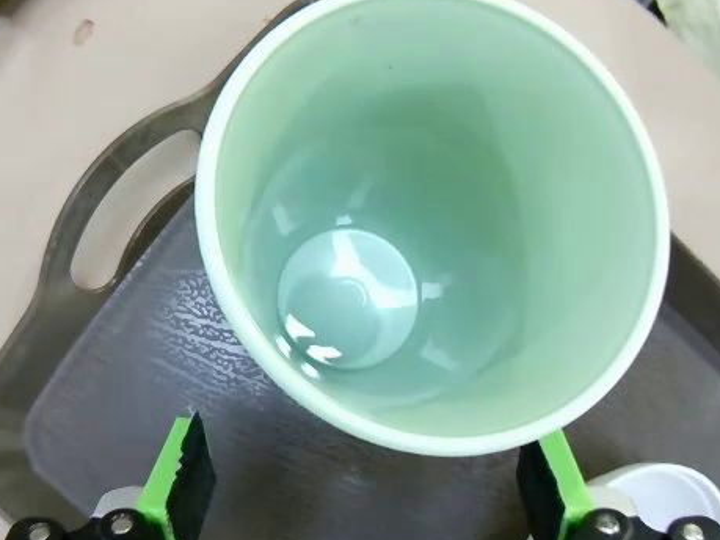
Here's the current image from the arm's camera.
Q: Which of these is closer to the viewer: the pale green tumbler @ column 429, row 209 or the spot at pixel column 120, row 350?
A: pale green tumbler @ column 429, row 209
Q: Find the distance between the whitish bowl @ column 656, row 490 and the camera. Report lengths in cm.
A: 21.8
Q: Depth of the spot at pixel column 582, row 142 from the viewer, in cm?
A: 11.6
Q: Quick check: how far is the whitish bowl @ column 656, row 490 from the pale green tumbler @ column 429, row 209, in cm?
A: 16.3
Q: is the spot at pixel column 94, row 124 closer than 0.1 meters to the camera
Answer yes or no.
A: No.
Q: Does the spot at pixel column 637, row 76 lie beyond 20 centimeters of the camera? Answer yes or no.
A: Yes.
